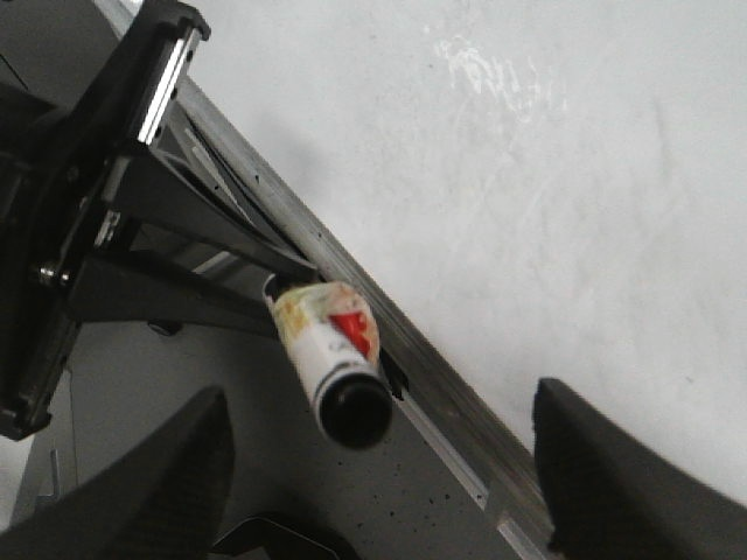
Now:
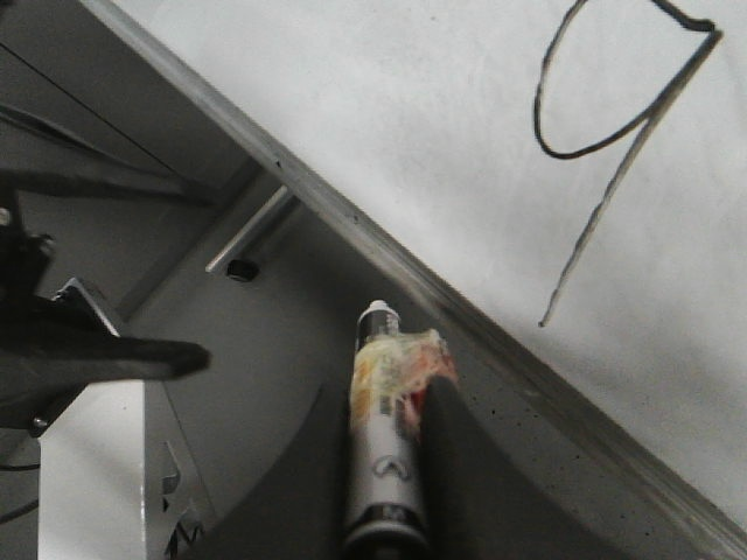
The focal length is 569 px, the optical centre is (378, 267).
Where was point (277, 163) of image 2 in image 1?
[255, 177]
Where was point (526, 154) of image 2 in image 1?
[487, 187]
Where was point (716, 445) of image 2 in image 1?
hidden
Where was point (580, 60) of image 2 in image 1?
[545, 113]
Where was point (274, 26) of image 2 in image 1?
[286, 56]
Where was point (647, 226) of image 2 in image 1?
[579, 259]
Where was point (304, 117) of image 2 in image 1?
[292, 137]
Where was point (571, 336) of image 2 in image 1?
[498, 359]
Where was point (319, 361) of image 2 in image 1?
hidden
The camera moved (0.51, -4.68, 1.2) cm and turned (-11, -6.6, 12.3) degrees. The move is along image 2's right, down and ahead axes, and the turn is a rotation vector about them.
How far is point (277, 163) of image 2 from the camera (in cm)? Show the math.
Match in image 1: (255, 177)
Lens distortion: small
With the camera's turn undone = (255, 177) rotated by (11, 6.6, -12.3) degrees = (289, 87)
Parallax in y = 87 − 163 = -76 px
Pixels from centre = 87 − 267 = -180 px
Depth = (focal length × move down − pixels from centre × move ahead) ÷ parallax = (569 × (-4.68) − (-180) × 1.2) ÷ (-76) = (-2662.92 − (-216)) ÷ (-76) = -2446.92 ÷ (-76) = 32.2 cm
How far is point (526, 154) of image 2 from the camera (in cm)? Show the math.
Match in image 1: (487, 187)
Lens distortion: small
With the camera's turn undone = (487, 187) rotated by (11, 6.6, -12.3) degrees = (530, 37)
Parallax in y = 37 − 154 = -117 px
Pixels from centre = 37 − 267 = -230 px
Depth = (focal length × move down − pixels from centre × move ahead) ÷ parallax = (569 × (-4.68) − (-230) × 1.2) ÷ (-117) = (-2662.92 − (-276)) ÷ (-117) = -2386.92 ÷ (-117) = 20.4 cm
